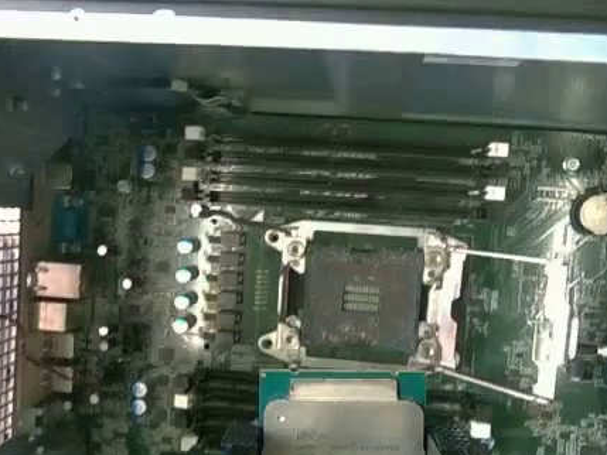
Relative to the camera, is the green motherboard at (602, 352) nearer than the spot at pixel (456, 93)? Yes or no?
no
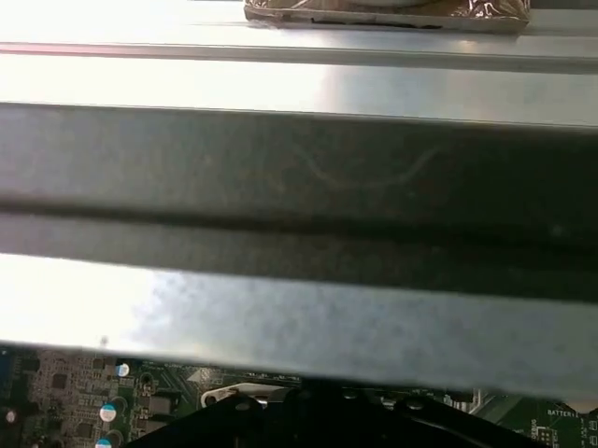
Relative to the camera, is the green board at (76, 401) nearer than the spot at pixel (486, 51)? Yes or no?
yes
